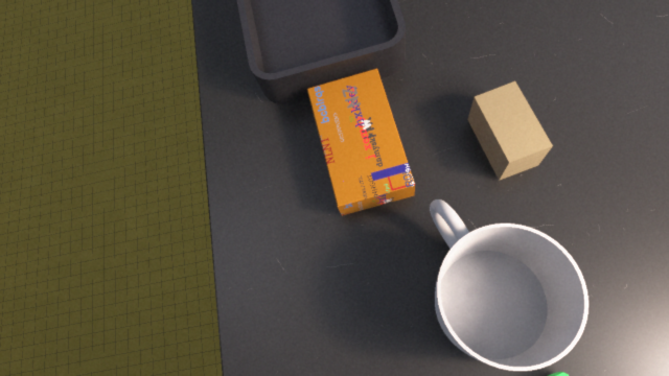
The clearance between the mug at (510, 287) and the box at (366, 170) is 2.4 centimeters.
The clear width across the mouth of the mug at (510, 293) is 9.0 centimeters.
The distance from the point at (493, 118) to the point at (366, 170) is 11.2 centimeters.
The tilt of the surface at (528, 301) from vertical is 90°.
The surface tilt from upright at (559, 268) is 2°.
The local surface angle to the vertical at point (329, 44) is 90°.
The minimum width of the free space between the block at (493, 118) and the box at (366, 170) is 6.7 centimeters.
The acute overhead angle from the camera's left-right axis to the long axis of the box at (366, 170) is 76°.
